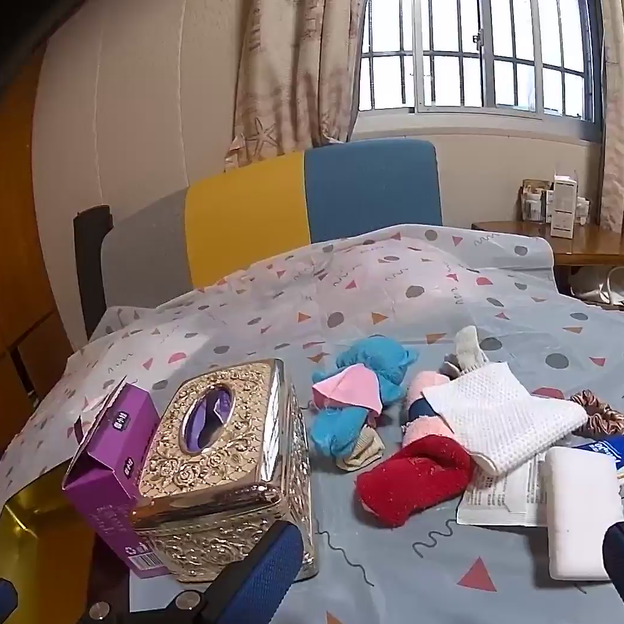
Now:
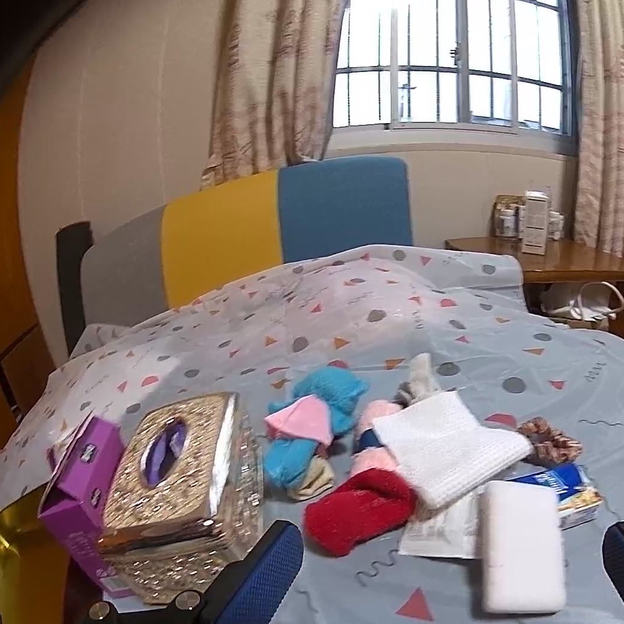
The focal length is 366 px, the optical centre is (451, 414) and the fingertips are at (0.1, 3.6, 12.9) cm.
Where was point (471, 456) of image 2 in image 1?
[529, 424]
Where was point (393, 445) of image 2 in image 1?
[447, 414]
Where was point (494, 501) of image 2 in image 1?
[557, 468]
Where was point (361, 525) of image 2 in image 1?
[418, 494]
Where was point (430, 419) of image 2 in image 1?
[482, 389]
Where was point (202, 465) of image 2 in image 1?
[252, 429]
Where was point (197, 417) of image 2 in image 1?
[241, 382]
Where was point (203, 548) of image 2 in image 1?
[254, 516]
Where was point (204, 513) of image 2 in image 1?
[258, 477]
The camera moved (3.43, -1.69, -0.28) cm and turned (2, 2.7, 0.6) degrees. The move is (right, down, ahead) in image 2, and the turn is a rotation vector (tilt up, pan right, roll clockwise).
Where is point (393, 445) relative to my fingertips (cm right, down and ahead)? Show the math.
In image 1: (447, 414)
Lens distortion: small
Without the rotation = (447, 414) rotated by (-2, -2.7, -0.6) degrees = (430, 427)
Shift in x = 430 - 393 = 37 px
Pixels from centre = 430 - 451 = -21 px
Depth = (focal length * move right - pixels from centre * move ahead) / shift = (366 * 3.43 - (-21) * (-0.28)) / 37 = (1255.38 - 5.88) / 37 = 1249.5 / 37 = 33.8 cm
Right of the camera = (x - centre x) * depth / focal length = (393 - 451) * 33.8 / 366 = -5.4 cm
Down from the camera = (y - centre y) * depth / focal length = (445 - 414) * 33.8 / 366 = 2.9 cm
Offset = (right, down, depth) - fingertips = (-5.4, 2.9, 33.8) - (0.1, 3.6, 12.9) = (-5.5, -0.7, 20.9) cm
Between the fingers? no
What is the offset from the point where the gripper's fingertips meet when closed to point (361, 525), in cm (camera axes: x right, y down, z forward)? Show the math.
In image 1: (418, 494)
Lens distortion: too large to triangulate
Depth by eye ≈ 27.8 cm
Right of the camera ≈ -7.2 cm
Down from the camera ≈ 8.9 cm
Offset = (right, down, depth) - fingertips = (-7.2, 8.9, 27.8) - (0.1, 3.6, 12.9) = (-7.3, 5.3, 14.9) cm
Between the fingers? no
